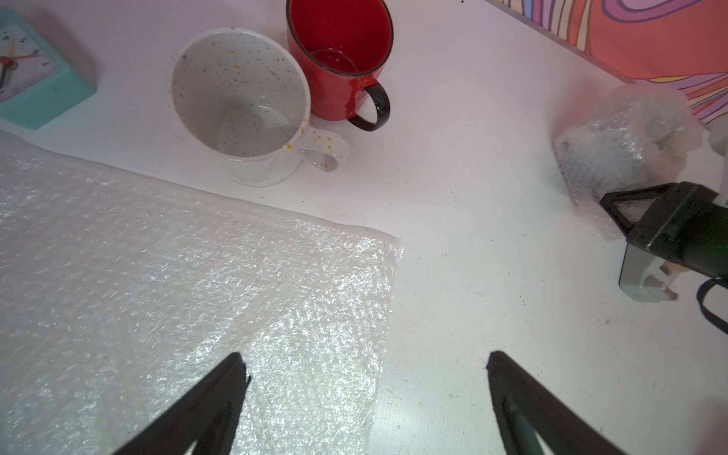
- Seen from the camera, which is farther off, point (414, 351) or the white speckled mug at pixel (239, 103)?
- I'd go with point (414, 351).
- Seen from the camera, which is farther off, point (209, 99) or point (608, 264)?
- I'd go with point (608, 264).
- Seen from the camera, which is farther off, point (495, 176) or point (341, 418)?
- I'd go with point (495, 176).
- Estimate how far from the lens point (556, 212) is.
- Estimated at 35.6 cm.
